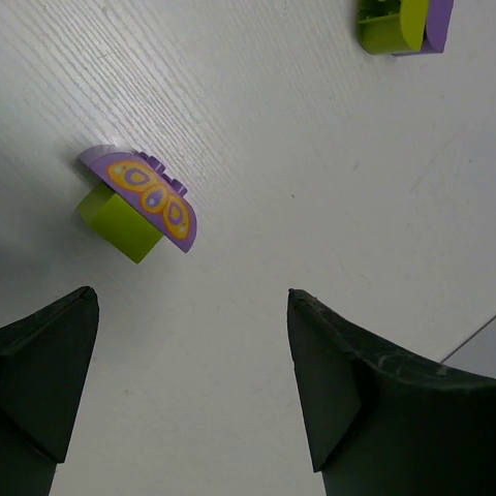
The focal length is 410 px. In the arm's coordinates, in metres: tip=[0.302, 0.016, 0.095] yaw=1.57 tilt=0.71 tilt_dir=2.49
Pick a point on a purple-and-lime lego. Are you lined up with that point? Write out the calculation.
Purple-and-lime lego: at (138, 204)
Spot straight below the gripper: (144, 255)
Gap right in the image: about -0.002 m
Gap up in the image: about 0.025 m
Image right, in the arm's axes = (cos(yaw), sin(yaw)) = (cos(1.57), sin(1.57)) = (0.001, 1.000)
Image up, in the arm's axes = (-sin(yaw), cos(yaw)) = (-1.000, 0.001)
Move = gap right * image right + gap up * image up = -0.002 * (0.001, 1.000) + 0.025 * (-1.000, 0.001) = (-0.025, -0.002) m
New position = tip + move = (0.302, 0.016) + (-0.025, -0.002) = (0.277, 0.014) m
Length of the move = sqrt((-0.025)^2 + (-0.002)^2) = 0.025 m
Lined up (within 0.02 m)? 0.025 >= 0.02, so no
